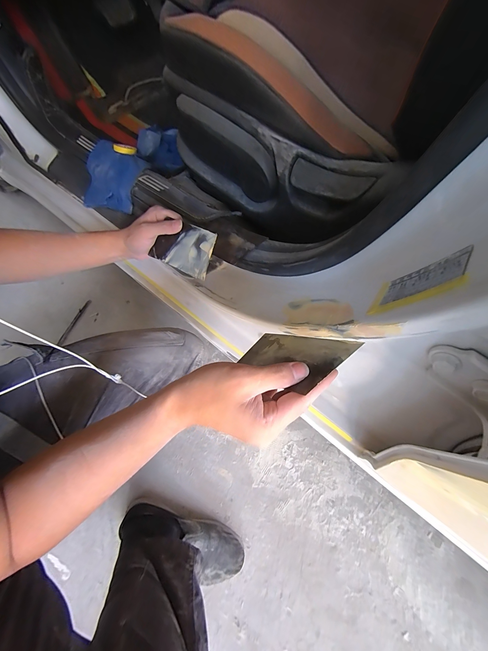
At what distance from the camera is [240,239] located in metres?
0.419

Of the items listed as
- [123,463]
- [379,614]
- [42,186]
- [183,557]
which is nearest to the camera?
[123,463]

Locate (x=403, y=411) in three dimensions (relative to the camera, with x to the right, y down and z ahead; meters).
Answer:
(0.180, 0.097, 0.281)

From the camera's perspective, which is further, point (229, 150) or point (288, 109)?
point (229, 150)

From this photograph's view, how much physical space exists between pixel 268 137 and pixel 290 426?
61.5 centimetres

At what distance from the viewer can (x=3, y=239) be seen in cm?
37.4

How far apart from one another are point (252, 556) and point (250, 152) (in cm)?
77.1

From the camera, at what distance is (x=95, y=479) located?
23.6cm

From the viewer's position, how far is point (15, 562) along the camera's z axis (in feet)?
0.749

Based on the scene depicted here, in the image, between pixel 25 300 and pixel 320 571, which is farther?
pixel 25 300

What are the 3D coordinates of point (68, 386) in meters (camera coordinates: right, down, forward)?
(-0.270, 0.094, 0.382)

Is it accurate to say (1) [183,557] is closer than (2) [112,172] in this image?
Yes

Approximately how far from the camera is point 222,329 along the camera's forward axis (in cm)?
44.5

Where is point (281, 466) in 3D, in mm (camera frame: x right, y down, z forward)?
(92, 342, 604)

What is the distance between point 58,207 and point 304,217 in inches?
23.67

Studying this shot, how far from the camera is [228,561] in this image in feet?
1.645

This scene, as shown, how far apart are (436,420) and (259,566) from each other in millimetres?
526

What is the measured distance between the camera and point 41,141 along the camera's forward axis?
23.90 inches

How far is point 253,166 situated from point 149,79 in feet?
2.396

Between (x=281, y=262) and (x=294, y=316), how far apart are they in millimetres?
81

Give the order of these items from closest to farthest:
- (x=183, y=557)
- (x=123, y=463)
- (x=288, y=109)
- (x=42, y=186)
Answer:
1. (x=123, y=463)
2. (x=288, y=109)
3. (x=183, y=557)
4. (x=42, y=186)

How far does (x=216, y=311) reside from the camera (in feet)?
1.490

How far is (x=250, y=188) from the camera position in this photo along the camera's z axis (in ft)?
1.400
